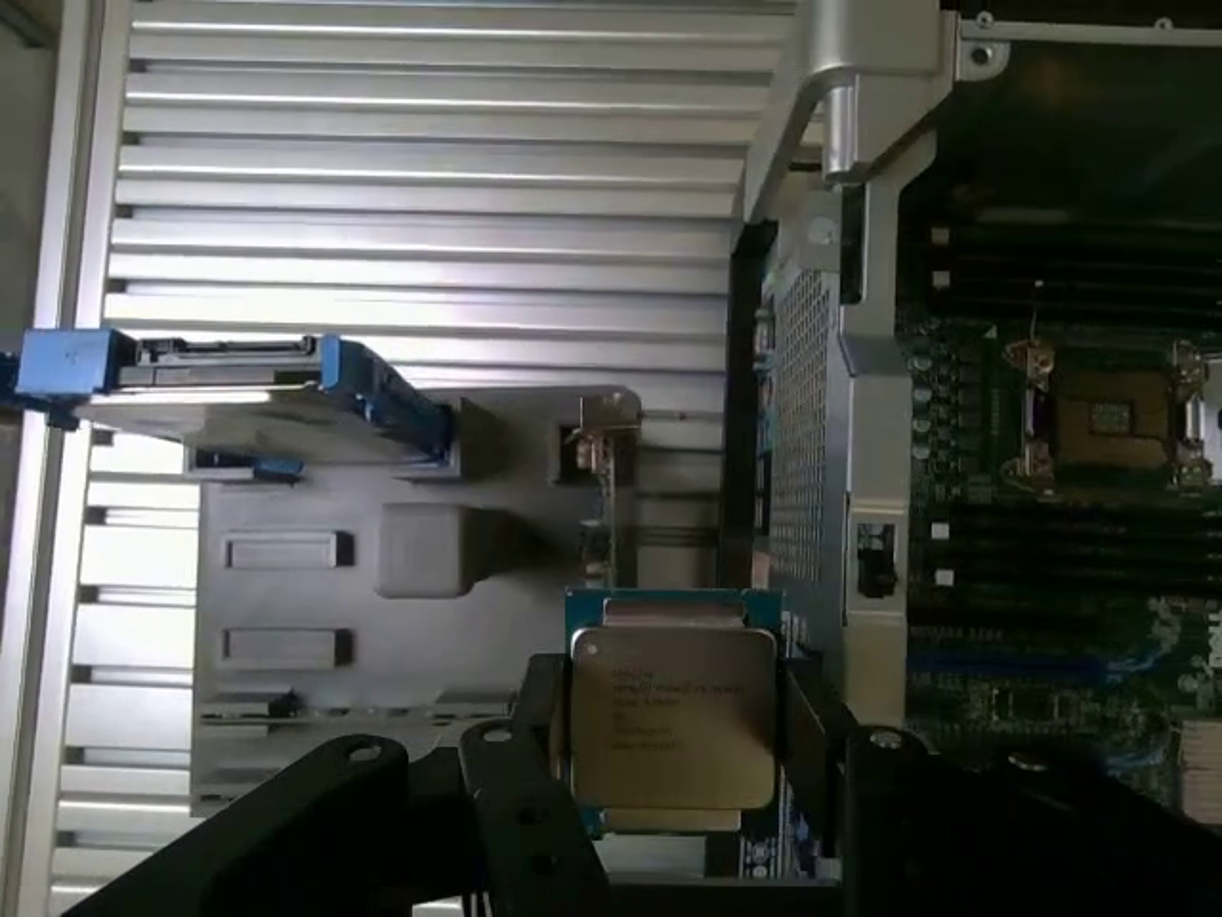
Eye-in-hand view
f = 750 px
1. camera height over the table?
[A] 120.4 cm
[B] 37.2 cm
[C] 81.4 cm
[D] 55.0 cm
B
